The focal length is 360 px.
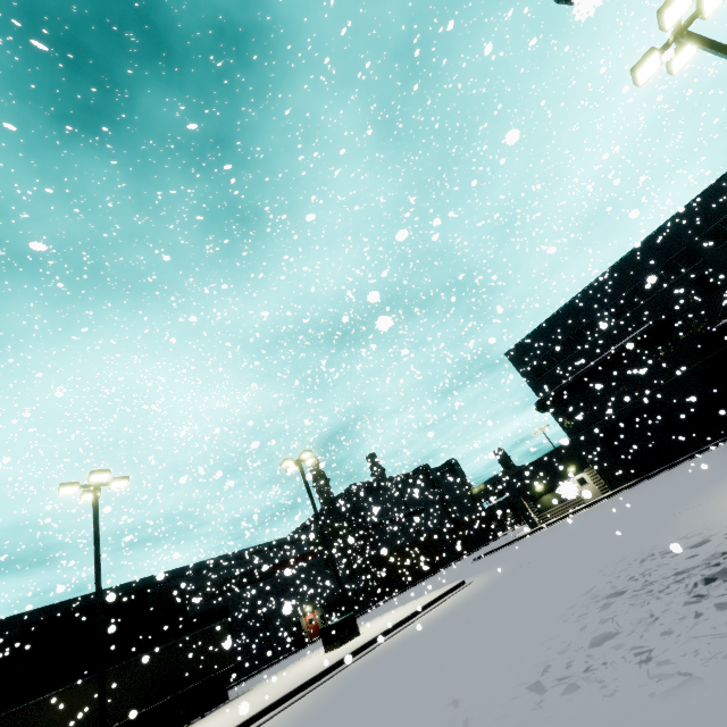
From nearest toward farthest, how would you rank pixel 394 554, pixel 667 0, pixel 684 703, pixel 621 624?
pixel 684 703 → pixel 621 624 → pixel 667 0 → pixel 394 554

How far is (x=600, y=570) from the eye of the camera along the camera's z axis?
8.10 metres

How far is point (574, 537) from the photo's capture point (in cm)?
1581

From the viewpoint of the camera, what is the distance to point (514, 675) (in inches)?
195

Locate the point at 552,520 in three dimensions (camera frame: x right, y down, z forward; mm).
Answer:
(16000, 13309, 30750)

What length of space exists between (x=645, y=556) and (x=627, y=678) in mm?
5132

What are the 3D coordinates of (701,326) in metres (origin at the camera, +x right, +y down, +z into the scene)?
(25.20, -2.75, 27.11)

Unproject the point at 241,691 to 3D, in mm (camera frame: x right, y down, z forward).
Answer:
(-8293, 22257, 24688)

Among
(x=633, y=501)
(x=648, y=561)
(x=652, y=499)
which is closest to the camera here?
(x=648, y=561)

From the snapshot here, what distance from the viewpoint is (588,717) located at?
3250mm

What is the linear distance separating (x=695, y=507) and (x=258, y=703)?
1482 centimetres

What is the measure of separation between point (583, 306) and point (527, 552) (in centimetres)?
2291

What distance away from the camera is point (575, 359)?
108 ft

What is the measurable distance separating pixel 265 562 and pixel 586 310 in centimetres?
4251

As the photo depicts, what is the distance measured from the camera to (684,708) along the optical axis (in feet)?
9.12

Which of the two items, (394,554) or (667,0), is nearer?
(667,0)

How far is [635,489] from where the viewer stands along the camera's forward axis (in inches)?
966

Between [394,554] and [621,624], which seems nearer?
[621,624]

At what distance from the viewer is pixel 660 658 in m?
3.58

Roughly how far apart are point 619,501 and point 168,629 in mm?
30014

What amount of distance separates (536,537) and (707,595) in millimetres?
25184

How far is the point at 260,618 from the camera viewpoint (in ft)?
125

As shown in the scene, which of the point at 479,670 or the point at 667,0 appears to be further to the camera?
the point at 667,0
